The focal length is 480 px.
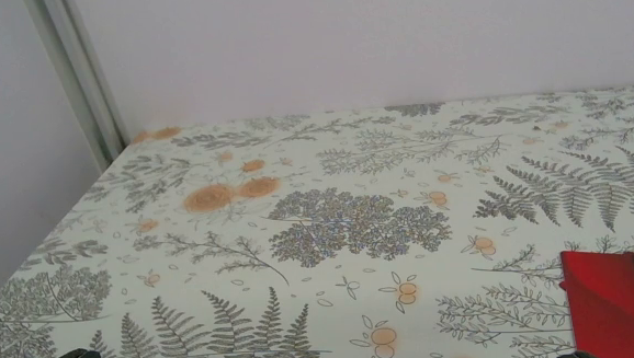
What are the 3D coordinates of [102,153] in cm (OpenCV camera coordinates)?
(-22.6, -2.6, 50.3)

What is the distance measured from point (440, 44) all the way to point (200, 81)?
0.789ft

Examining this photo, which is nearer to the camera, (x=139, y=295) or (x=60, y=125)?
(x=139, y=295)

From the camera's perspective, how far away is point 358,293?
269mm

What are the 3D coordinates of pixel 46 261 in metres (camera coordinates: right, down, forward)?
(-0.196, 0.060, 0.339)

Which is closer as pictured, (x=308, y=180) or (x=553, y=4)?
(x=308, y=180)

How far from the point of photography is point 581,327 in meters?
0.227

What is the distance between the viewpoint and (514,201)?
32.3 cm

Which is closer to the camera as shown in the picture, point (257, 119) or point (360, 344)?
point (360, 344)

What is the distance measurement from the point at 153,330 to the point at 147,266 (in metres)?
0.062

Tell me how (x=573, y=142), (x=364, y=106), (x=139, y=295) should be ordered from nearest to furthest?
(x=139, y=295) → (x=573, y=142) → (x=364, y=106)

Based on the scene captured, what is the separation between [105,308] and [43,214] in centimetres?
16.9

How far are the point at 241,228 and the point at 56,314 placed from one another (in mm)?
129

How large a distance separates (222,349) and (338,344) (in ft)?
0.203

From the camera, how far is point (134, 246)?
13.38 inches

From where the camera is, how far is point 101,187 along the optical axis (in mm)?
424

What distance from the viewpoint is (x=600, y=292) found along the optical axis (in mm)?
244

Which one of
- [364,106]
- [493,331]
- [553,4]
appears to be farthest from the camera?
[364,106]

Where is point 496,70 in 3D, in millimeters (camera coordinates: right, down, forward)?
(173, -104, 462)

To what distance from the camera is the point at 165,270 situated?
12.23 inches

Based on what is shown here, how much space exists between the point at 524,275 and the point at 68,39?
17.33 inches

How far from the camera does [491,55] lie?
45.5 cm

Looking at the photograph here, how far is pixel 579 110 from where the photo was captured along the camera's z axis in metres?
0.426
